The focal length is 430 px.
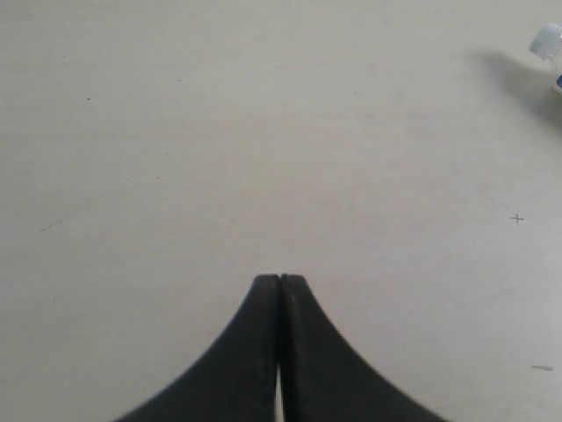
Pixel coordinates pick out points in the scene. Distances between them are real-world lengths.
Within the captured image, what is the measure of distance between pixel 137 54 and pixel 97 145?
0.339 feet

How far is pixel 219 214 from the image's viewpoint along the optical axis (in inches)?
11.40

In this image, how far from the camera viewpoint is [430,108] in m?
0.38

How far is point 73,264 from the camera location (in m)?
0.26

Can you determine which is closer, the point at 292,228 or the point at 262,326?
the point at 262,326

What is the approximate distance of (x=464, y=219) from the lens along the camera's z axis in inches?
12.38

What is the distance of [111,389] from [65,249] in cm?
8.8

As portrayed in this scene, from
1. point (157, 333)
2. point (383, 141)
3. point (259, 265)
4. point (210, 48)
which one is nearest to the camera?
point (157, 333)

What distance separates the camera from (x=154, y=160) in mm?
308

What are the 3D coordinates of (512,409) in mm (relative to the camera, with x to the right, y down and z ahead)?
(130, 121, 243)

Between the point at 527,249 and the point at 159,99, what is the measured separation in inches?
11.56

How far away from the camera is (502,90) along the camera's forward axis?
40.7 cm

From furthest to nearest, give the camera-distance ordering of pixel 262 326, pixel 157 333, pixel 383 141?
pixel 383 141, pixel 157 333, pixel 262 326

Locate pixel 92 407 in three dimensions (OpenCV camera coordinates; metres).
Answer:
(-0.092, 0.107, 0.216)

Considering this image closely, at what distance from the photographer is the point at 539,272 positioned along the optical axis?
0.975ft

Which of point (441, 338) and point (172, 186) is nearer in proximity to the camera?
point (441, 338)

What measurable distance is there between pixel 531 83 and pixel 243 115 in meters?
0.28

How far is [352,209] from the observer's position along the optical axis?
0.31 meters

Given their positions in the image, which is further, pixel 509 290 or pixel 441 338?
pixel 509 290

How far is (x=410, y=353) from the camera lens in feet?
0.83

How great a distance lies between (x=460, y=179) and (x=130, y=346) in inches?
10.21

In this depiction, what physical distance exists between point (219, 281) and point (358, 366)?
19.5cm

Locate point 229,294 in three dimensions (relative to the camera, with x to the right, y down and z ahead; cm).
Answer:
(-3.0, 6.2, 25.8)
